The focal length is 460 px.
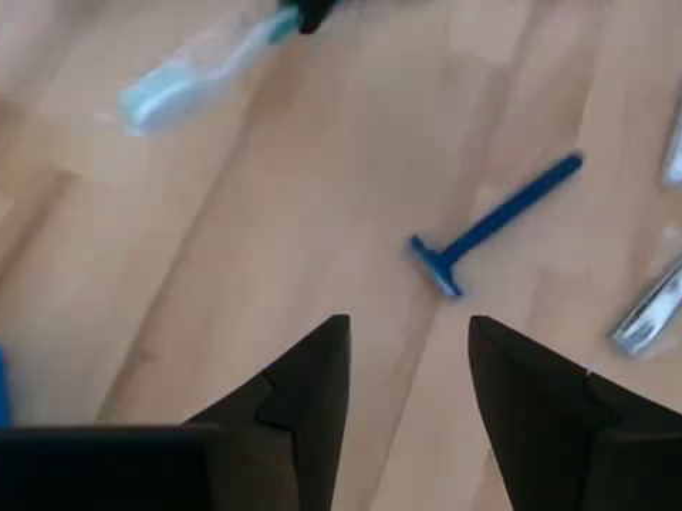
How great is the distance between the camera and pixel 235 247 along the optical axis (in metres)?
0.25

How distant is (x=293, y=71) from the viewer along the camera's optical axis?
0.28 metres

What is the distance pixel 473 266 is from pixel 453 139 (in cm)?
7.6

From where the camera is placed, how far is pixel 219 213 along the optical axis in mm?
253

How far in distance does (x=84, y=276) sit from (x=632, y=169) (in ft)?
1.02

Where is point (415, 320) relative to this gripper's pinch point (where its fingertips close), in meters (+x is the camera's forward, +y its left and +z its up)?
(0.129, -0.022, -0.014)

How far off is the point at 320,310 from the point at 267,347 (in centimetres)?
3.2

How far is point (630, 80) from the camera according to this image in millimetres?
276

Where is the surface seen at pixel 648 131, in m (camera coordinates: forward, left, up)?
(0.267, -0.187, 0.076)

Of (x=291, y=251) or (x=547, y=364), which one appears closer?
(x=547, y=364)

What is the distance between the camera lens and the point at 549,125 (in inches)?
10.53

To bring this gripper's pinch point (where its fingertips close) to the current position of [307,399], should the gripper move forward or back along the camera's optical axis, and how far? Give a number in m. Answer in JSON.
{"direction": "back", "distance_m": 0.041}

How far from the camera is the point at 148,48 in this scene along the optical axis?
281 millimetres

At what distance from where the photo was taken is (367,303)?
0.24 meters

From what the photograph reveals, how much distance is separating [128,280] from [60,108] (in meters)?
0.11

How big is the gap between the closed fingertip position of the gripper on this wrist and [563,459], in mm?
49

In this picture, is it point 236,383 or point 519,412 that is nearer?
point 519,412

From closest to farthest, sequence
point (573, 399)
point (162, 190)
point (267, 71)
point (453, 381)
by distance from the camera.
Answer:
1. point (573, 399)
2. point (453, 381)
3. point (162, 190)
4. point (267, 71)

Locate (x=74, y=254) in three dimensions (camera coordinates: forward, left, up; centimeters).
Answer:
(24.8, 13.8, 0.0)

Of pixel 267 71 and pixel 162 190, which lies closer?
pixel 162 190

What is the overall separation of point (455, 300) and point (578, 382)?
0.17 meters

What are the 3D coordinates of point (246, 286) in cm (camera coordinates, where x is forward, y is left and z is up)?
(24.3, 4.9, -1.6)

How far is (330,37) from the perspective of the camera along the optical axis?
0.930 feet

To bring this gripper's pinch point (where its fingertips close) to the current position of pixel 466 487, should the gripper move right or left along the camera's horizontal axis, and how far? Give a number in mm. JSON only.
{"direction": "right", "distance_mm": 43}

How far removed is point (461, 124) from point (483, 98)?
23 millimetres

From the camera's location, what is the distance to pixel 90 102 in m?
0.27

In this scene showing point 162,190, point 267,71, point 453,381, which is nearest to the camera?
point 453,381
